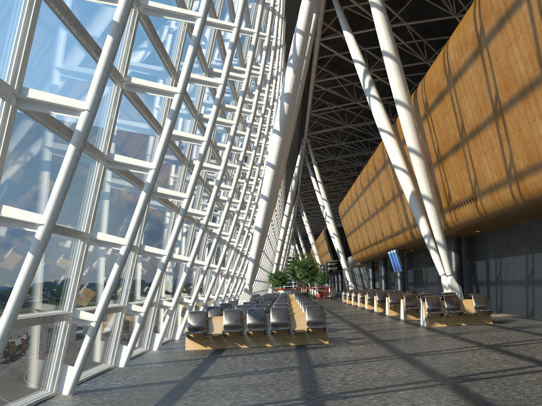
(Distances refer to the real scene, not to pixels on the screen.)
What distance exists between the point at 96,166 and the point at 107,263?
1956mm

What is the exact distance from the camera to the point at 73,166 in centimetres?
548

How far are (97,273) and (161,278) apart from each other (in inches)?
73.7

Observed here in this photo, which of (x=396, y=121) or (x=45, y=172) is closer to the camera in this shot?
(x=45, y=172)

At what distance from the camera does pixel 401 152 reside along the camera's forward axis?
23304mm

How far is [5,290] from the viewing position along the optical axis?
20.2 ft

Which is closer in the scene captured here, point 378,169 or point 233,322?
point 233,322

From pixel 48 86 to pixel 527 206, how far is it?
12046 mm

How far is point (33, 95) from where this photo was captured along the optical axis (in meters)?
5.61

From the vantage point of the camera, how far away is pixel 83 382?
890 cm

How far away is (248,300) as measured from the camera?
68.4 feet

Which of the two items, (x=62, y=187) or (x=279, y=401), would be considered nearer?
(x=62, y=187)

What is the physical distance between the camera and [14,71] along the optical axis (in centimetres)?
564

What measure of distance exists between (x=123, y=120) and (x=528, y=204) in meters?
10.3

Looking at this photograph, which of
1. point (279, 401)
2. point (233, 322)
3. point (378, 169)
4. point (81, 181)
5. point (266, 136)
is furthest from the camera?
point (378, 169)

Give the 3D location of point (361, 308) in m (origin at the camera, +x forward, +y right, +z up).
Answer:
(29.08, 4.62, -5.40)

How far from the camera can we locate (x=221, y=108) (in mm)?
16738

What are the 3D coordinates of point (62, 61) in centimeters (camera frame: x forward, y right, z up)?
(662, -228, 153)

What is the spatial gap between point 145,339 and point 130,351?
2568 mm

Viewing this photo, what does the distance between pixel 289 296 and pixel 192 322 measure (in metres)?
21.3

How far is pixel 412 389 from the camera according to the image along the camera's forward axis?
6881 millimetres

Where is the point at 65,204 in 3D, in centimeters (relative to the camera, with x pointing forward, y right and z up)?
(733, -256, -4)

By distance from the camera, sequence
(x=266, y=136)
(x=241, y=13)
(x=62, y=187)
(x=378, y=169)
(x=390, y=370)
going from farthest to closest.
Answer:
(x=378, y=169) → (x=266, y=136) → (x=241, y=13) → (x=390, y=370) → (x=62, y=187)
